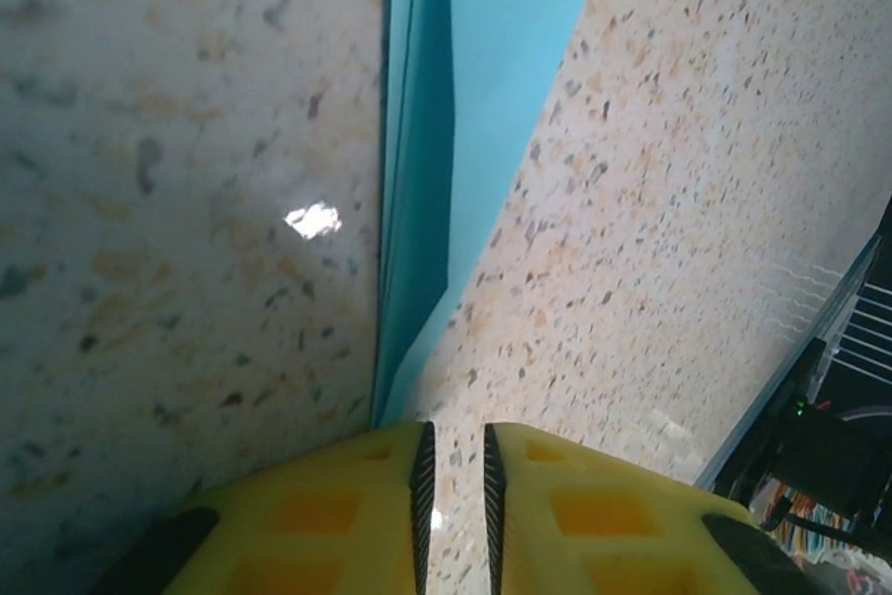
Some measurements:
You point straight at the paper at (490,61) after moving 0.004 meters to the right and 0.059 meters up.
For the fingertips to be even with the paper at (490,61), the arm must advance 0.012 meters.
